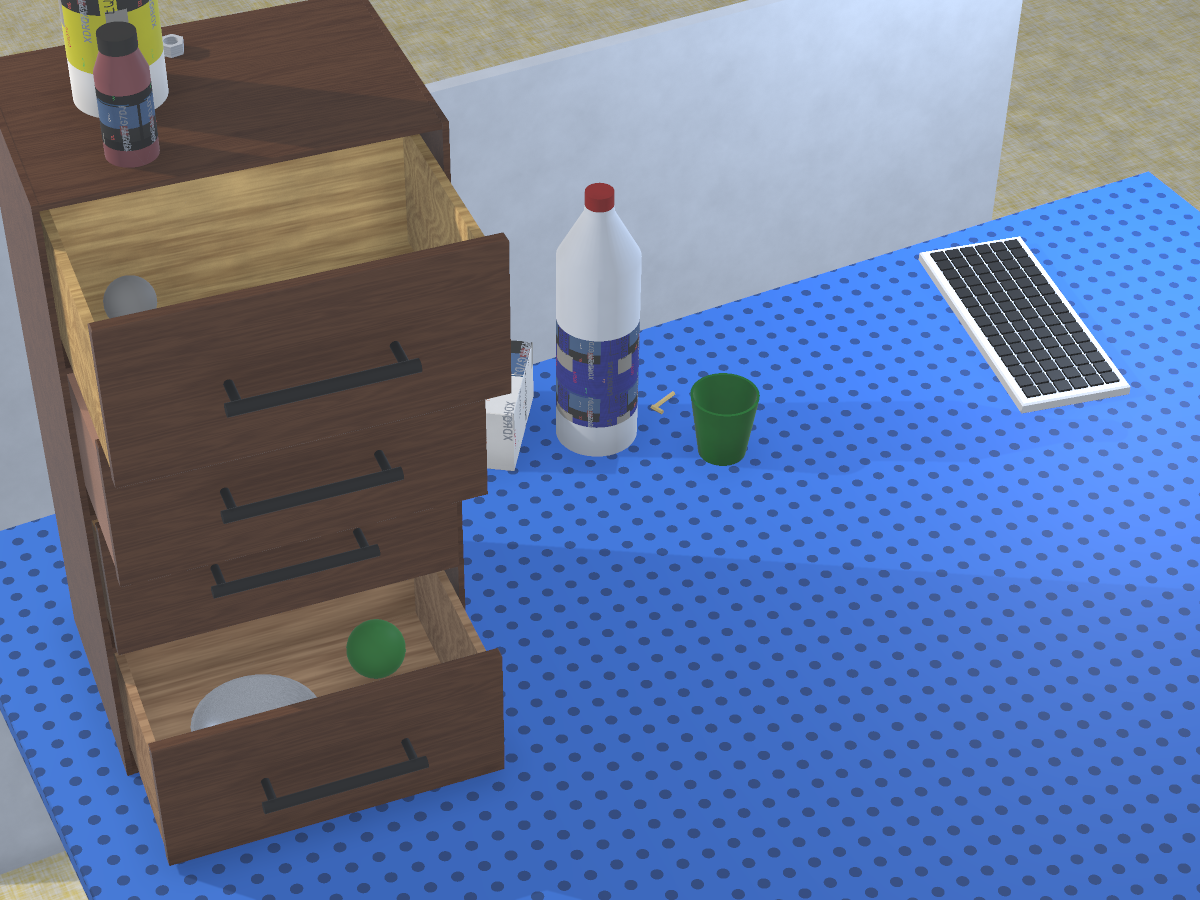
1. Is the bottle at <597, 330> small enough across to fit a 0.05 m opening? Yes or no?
no
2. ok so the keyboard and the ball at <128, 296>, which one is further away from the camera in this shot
keyboard
